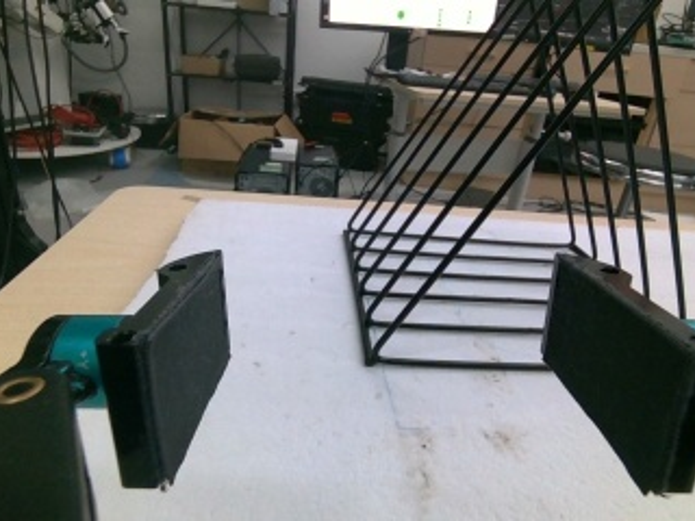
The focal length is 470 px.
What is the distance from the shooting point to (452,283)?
0.32 meters

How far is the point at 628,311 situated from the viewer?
0.266ft

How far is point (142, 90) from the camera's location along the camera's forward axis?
9.662ft

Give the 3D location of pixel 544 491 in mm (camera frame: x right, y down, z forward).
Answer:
(74, 87, 177)

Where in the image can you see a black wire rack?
[487, 270]

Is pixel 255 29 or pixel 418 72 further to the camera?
pixel 255 29

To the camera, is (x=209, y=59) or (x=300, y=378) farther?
(x=209, y=59)

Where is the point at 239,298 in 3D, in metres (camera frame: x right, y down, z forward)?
(-0.064, 0.022, 0.278)

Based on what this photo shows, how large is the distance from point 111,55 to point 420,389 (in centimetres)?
328.2

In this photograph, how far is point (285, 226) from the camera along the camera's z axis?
0.38 meters

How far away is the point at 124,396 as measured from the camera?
0.07 m

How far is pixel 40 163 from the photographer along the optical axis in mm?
2424

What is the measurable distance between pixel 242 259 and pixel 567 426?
21.8 cm

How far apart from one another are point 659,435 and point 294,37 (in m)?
2.90

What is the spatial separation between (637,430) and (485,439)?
5.05 inches

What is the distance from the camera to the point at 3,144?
1.01m

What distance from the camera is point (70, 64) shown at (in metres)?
2.70

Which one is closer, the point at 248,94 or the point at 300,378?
the point at 300,378
